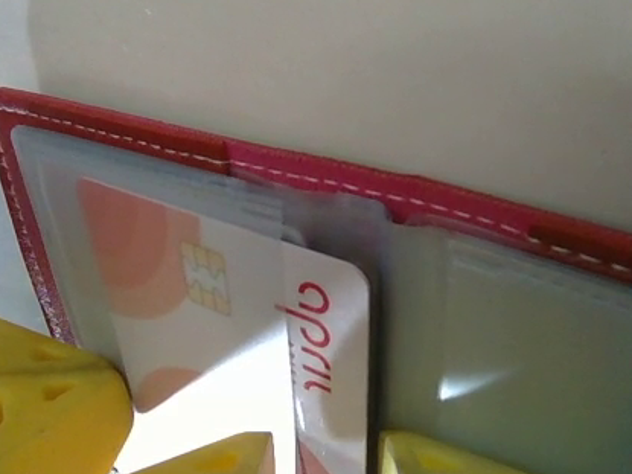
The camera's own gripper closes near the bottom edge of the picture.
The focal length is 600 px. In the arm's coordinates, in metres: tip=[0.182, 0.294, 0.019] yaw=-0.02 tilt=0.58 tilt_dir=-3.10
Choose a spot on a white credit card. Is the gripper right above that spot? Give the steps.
White credit card: pixel (332, 340)
Going straight down, the gripper lands at: (334, 455)
Offset right in the image ≈ -0.001 m
Offset up in the image ≈ 0.022 m
Image right, in the arm's axes = (cos(yaw), sin(yaw)) = (cos(-0.02), sin(-0.02)) = (1.000, -0.020)
Image up, in the arm's axes = (-sin(yaw), cos(yaw)) = (0.020, 1.000)
Move = offset right * image right + offset up * image up = -0.001 * (1.000, -0.020) + 0.022 * (0.020, 1.000) = (-0.001, 0.022) m
Target = tip + move = (0.182, 0.294) + (-0.001, 0.022) = (0.181, 0.316) m
Distance to move = sqrt((-0.001)^2 + 0.022^2) = 0.022 m
Lined up (within 0.02 m)? 0.022 >= 0.02, so no
